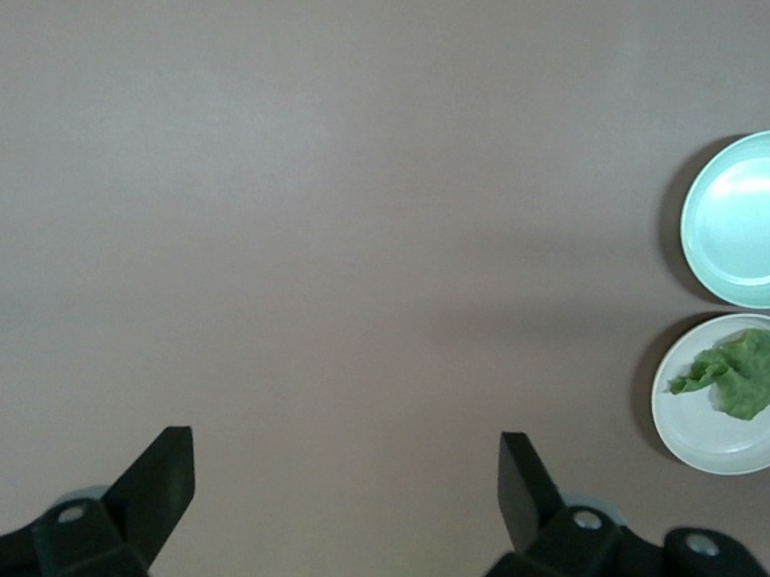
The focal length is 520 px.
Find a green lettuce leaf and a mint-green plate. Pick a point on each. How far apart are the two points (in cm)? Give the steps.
Green lettuce leaf: pixel (753, 369), depth ≈ 60.6 cm
Mint-green plate: pixel (743, 208), depth ≈ 58.5 cm
Offset across the image ≈ 18.9 cm
Depth offset = 60.6 - 58.5 = 2.1 cm
Distance = √(offset across the image² + depth offset²) = √(18.9² + 2.1²) = 19.0 cm
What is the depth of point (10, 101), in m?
0.592
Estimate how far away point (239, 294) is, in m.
0.621
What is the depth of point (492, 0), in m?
0.566
